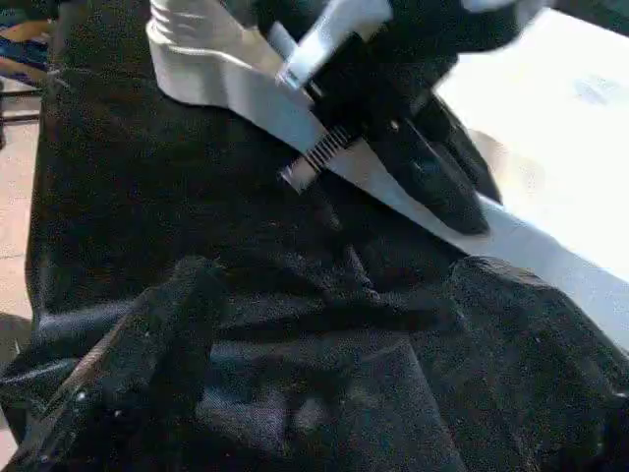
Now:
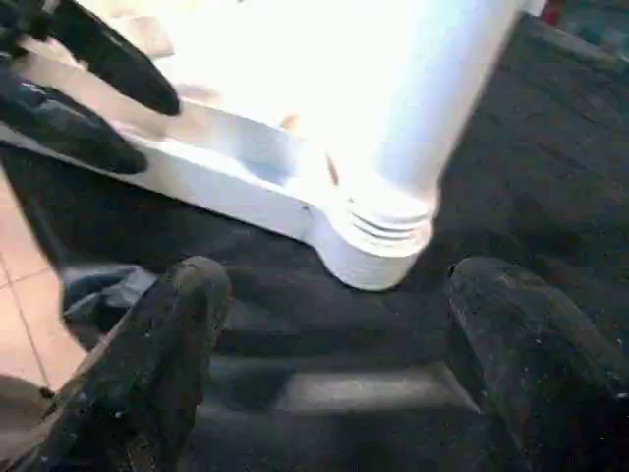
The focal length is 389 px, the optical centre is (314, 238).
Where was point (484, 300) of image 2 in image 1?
on the gripper
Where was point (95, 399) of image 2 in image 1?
on the gripper
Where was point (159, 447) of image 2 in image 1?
on the gripper
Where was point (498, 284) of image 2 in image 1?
on the gripper
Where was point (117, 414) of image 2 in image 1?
on the gripper
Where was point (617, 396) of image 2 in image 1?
on the gripper
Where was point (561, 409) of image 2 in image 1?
on the gripper
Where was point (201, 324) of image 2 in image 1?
on the gripper
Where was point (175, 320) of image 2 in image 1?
on the gripper
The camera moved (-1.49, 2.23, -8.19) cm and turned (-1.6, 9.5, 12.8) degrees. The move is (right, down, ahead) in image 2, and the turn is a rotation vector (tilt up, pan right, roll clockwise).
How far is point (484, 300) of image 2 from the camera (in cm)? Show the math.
Same point in image 1: it moves with the camera, so can't triangulate
Depth by eye ≈ 8.5 cm
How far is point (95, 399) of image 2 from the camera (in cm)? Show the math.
Same point in image 1: it moves with the camera, so can't triangulate
Depth by eye ≈ 5.5 cm
